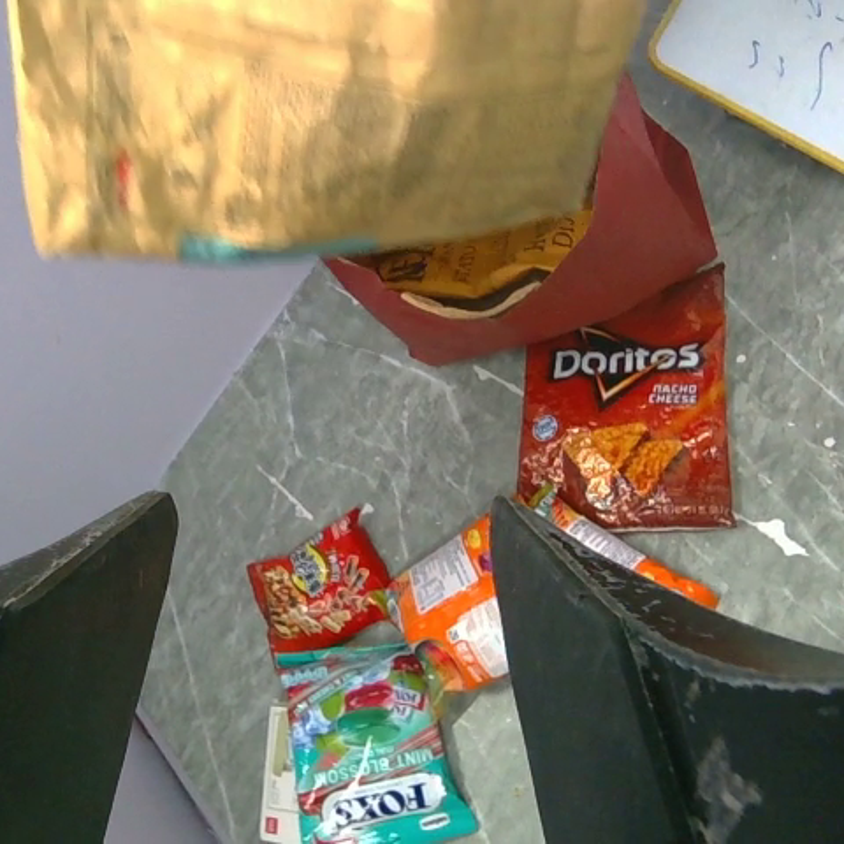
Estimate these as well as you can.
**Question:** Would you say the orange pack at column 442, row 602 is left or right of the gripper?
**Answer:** right

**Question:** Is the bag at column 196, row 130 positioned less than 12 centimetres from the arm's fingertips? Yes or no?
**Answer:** no

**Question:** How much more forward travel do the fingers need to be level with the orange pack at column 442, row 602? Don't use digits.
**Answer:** eighteen centimetres

